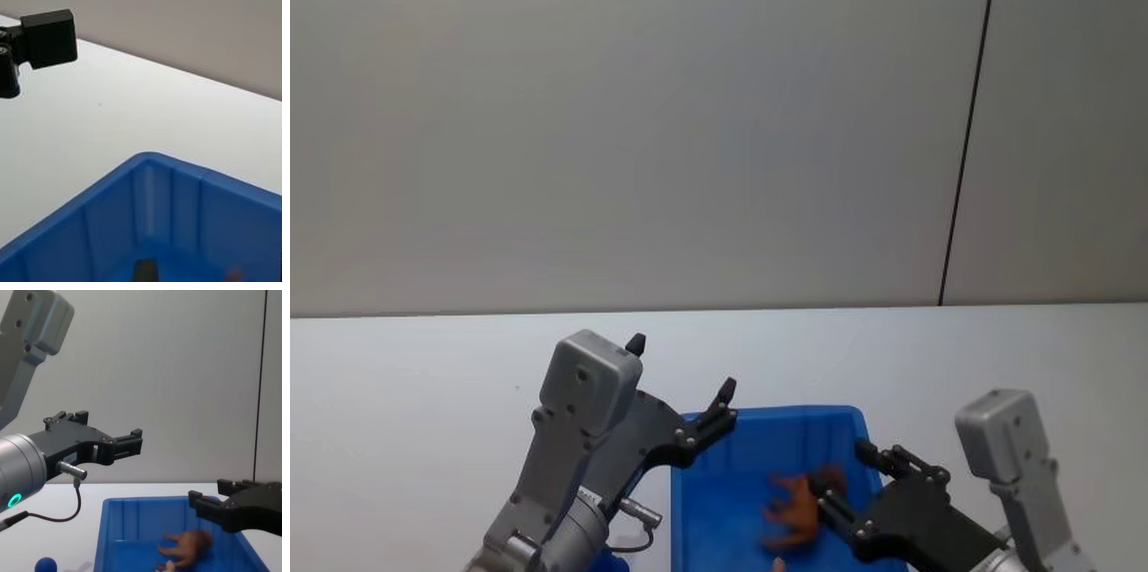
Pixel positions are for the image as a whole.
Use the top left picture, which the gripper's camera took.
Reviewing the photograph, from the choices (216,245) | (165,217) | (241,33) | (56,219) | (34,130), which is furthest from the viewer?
(241,33)

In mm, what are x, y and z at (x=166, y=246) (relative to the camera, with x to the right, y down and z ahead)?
(19, 77, 358)

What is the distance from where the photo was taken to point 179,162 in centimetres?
33.2

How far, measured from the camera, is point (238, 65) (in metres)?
0.593

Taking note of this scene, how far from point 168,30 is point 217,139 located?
0.681 ft

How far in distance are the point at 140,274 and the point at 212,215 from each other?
0.174m

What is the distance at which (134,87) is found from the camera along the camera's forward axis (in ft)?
1.957

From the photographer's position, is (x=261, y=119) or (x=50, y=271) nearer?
(x=50, y=271)

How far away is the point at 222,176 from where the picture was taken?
1.034ft

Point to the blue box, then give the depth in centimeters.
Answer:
(248, 198), 29.7 centimeters

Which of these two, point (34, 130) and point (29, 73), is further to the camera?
point (29, 73)

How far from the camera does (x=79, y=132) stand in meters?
0.515

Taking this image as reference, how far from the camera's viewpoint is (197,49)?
0.625m

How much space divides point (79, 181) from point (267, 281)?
198mm

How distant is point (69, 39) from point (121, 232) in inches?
7.14

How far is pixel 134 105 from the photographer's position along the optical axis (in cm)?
56.1

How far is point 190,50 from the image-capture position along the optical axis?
0.633 m

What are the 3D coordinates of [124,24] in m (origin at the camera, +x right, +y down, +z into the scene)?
(-0.021, -0.161, 0.690)
